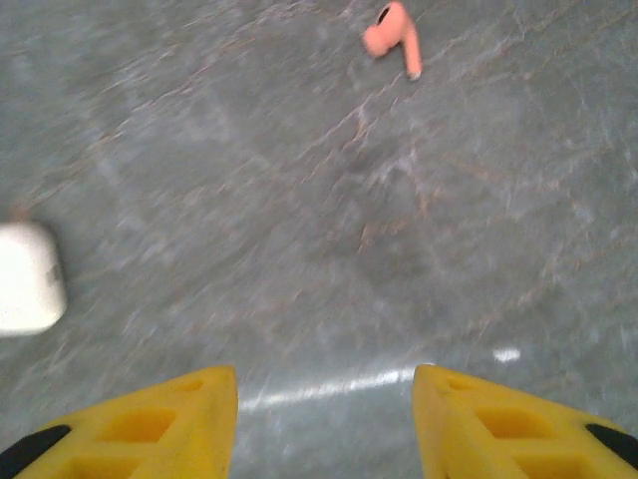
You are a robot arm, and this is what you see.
How far from the camera would you say the loose coral earbud at pixel (395, 35) is (mm)? Answer in a sentence.

The depth is 169 millimetres.

Does the surface at (132, 332) fall at a range of less than 500 millimetres from the camera?

yes

Give me the direct distance from the surface at (616, 112) to the white case at pixel (28, 277). [mm] Tell me briefly.

Roughly 297 millimetres in a straight line.

If I'm looking through this camera, how far away is the surface at (103, 382) (mm)? Tell me briefly.

229 millimetres, roughly.

